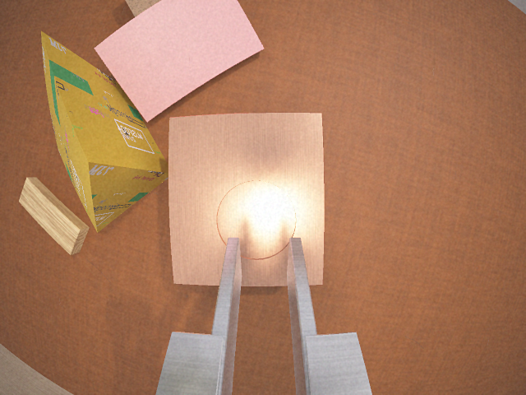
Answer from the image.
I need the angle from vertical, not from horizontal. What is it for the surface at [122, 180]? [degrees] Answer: 0°.
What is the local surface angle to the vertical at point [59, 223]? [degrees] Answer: 90°.
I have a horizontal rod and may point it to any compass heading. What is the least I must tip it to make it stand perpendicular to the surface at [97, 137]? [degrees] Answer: 0°.
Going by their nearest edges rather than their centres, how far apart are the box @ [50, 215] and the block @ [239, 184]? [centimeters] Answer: 12.1 cm.
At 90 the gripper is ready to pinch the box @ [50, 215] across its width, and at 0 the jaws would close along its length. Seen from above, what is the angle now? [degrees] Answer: 32°.
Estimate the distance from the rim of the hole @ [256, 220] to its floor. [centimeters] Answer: 0.3 cm.
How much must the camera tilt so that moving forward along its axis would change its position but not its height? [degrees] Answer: 88°.
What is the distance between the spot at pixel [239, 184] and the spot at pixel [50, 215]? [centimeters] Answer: 22.0 cm.
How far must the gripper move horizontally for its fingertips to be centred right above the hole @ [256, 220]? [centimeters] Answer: 1.2 cm.
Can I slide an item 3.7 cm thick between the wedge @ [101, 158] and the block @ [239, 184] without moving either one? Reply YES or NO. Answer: NO.
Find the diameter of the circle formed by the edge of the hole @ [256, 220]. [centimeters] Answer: 5.2 cm.
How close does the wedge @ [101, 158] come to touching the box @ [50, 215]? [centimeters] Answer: 0.6 cm.
